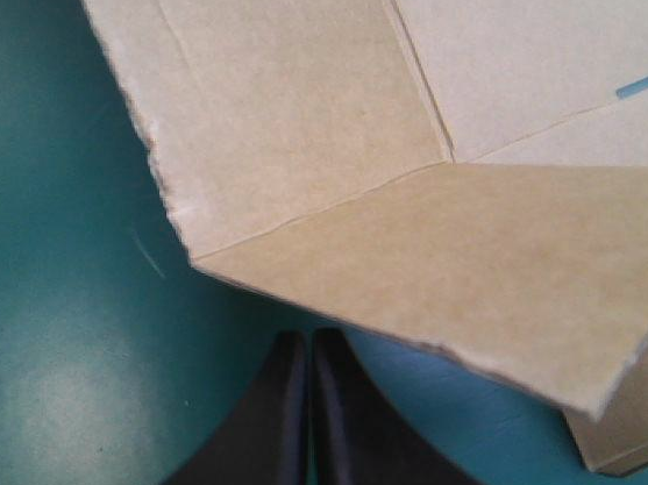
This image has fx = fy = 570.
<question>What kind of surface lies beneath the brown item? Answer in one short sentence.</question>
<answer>It is a smooth, dark teal-green surface.</answer>
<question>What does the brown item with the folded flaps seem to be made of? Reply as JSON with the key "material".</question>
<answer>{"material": "cardboard"}</answer>
<question>What is the depth value of the surface at (347,107) in cm? Reply in plain English.</question>
<answer>Maybe 18cm.</answer>
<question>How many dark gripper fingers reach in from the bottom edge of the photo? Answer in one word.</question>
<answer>Two</answer>
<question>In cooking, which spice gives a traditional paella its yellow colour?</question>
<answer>Saffron</answer>
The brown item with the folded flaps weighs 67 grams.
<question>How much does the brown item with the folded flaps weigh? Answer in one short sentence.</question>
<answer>It weighs 67 grams.</answer>
<question>I want to know how far the spot at (48,401) is from the camera. (Unit: cm) Reply in plain English.</question>
<answer>Roughly 18cm from the viewpoint.</answer>
